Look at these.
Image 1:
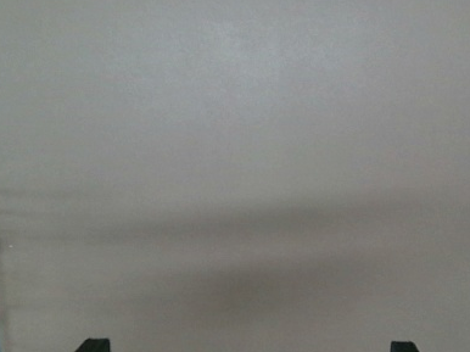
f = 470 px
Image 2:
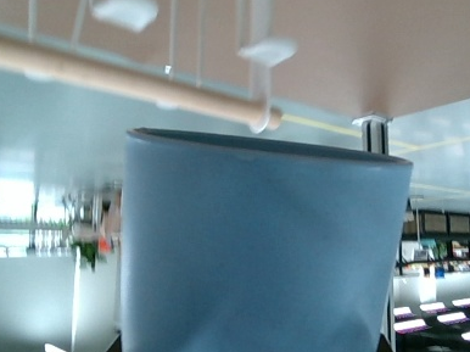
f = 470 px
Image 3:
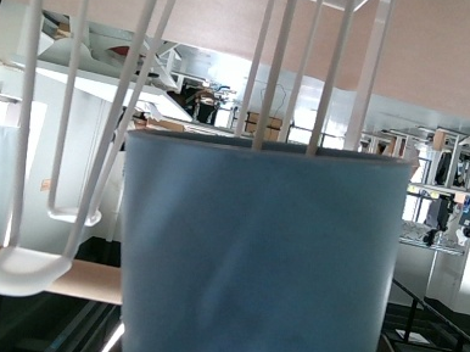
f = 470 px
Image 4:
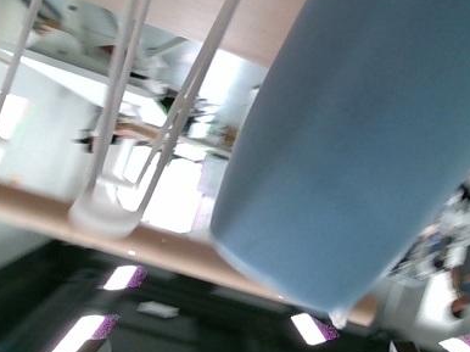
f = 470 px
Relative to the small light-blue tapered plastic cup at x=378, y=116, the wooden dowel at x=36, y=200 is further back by 62 mm.
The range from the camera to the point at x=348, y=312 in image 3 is 105 mm.
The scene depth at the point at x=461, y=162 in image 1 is 516 mm.
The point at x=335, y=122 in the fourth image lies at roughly 128 mm from the camera.
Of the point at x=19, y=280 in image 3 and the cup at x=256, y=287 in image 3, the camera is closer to the cup at x=256, y=287 in image 3.
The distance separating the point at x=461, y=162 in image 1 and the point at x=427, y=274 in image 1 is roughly 137 mm.
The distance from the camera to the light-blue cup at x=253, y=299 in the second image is 97 mm.
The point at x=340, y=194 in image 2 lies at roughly 93 mm from the camera.
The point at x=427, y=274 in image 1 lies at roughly 535 mm from the camera.
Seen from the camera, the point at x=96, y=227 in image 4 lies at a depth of 143 mm.
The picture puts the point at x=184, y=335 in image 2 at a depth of 102 mm.
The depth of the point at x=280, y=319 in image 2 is 98 mm.
